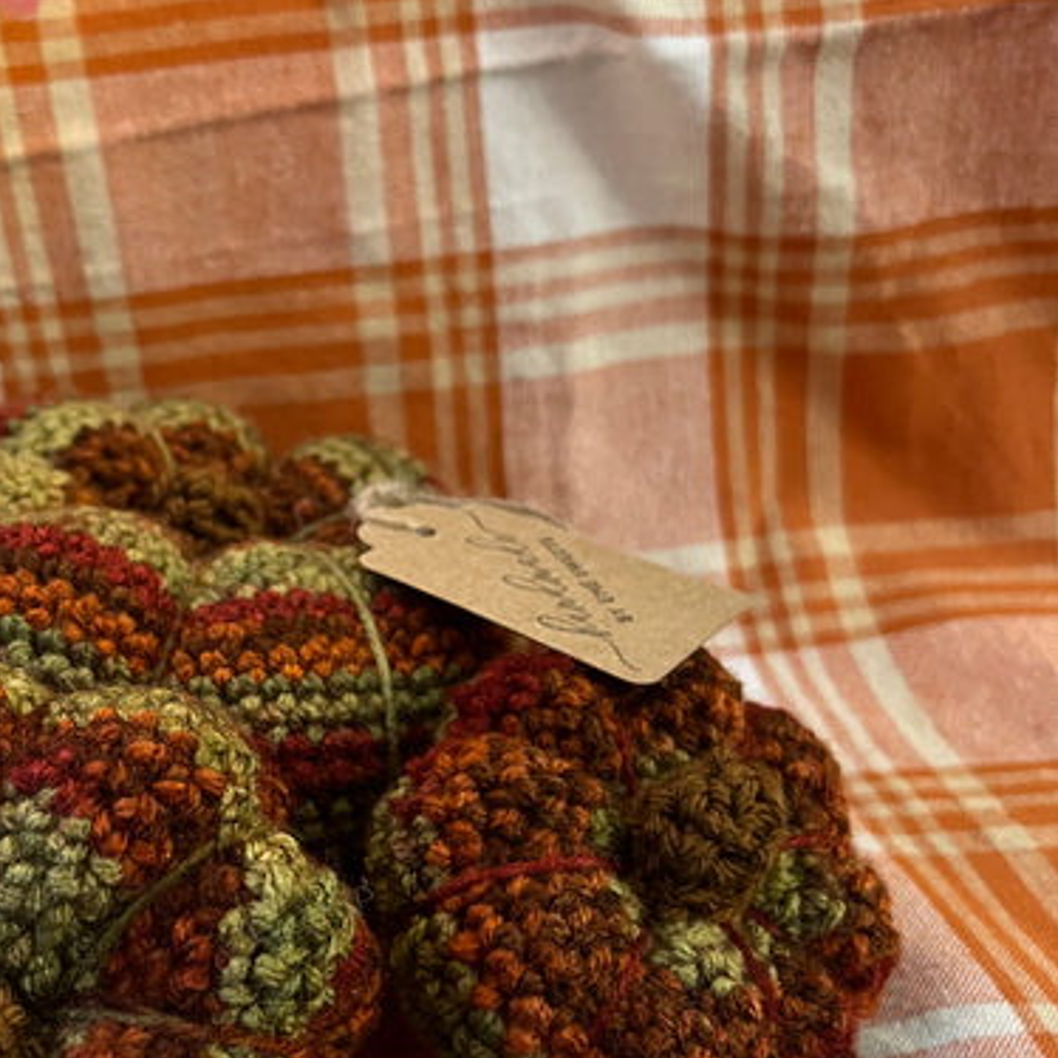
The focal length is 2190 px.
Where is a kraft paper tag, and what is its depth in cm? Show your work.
Pixel: (544, 581)
Edge pixels: (357, 519), (714, 632)
Span in pixels = √((714 − 357)² + (632 − 519)²) = 374 px
Real span ≈ 5.7 cm
Distance from the camera = focal length × real span ÷ span in pixels = 2190 × 5.7 ÷ 374 = 33.4 cm
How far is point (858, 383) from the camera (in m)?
0.443
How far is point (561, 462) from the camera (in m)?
0.435
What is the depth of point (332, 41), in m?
0.399
